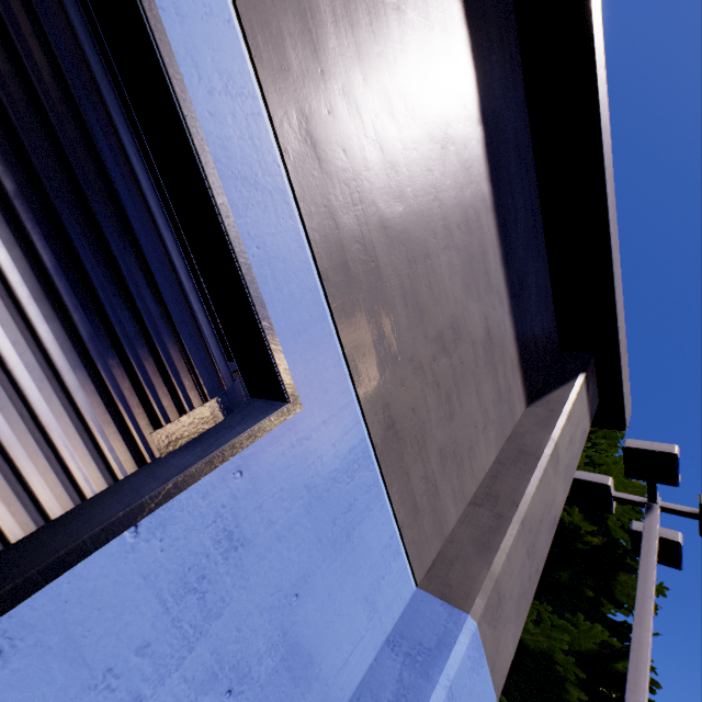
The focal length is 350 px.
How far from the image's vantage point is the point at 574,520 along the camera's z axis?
6.11 m

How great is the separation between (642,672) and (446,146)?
6277mm

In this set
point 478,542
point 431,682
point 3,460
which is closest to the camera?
point 3,460

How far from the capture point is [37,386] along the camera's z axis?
4.90 ft

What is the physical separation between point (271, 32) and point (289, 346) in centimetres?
177

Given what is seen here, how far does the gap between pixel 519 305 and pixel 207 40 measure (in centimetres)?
439

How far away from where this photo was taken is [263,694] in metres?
1.87

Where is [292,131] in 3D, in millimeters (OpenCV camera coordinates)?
(-346, -1296, 2068)

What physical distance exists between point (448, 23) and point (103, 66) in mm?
3309

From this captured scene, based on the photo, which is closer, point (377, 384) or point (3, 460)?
point (3, 460)

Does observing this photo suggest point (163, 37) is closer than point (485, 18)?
Yes

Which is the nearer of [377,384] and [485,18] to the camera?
[377,384]

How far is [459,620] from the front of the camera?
8.48ft

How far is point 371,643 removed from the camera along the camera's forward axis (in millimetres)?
2490

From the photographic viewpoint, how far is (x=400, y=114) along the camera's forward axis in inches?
113

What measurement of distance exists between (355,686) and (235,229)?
118 inches

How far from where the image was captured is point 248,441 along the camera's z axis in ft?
5.98

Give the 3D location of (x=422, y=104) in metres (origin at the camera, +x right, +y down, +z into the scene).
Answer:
(0.64, -2.18, 3.11)

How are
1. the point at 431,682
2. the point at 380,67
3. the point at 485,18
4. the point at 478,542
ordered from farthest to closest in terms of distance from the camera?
the point at 485,18, the point at 478,542, the point at 380,67, the point at 431,682

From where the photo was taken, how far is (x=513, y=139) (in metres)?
4.75

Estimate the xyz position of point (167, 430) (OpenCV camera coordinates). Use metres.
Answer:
(-0.96, 0.41, 1.83)

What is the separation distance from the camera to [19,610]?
3.93 ft

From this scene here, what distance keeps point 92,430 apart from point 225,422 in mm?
613
